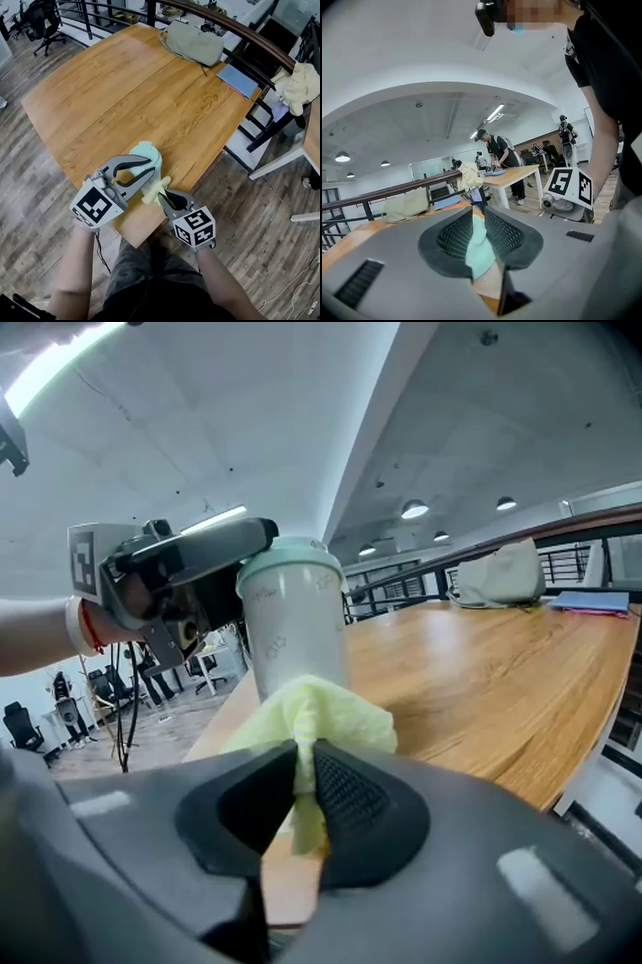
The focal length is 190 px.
dist the spot at pixel (185,480) to the container at (294,637)? Answer: 414.1 centimetres
dist the spot at pixel (208,712) to the spot at pixel (222,532)? Answer: 307.1 centimetres
dist the spot at pixel (302,616) to the spot at pixel (212,547)? Answer: 7.8 centimetres
dist the spot at pixel (483,658) to the spot at pixel (267,656)? Answer: 33.9 centimetres
Tell me the distance between the camera and the container at (294,637). Answer: 13.2 centimetres
